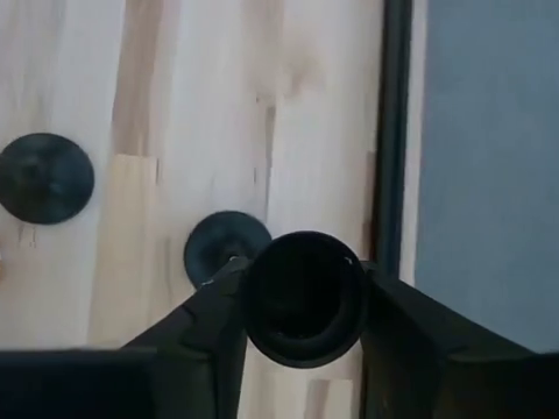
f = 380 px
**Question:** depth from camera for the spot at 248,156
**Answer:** The spot at 248,156 sits about 31.4 cm away.

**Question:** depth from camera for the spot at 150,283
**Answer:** The spot at 150,283 sits about 29.0 cm away.

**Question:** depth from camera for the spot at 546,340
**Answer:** The spot at 546,340 sits about 148.0 cm away.

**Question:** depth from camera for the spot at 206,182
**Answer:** The spot at 206,182 sits about 30.5 cm away.

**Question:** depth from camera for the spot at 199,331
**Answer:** The spot at 199,331 sits about 6.4 cm away.

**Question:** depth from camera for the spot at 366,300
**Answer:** The spot at 366,300 sits about 9.0 cm away.

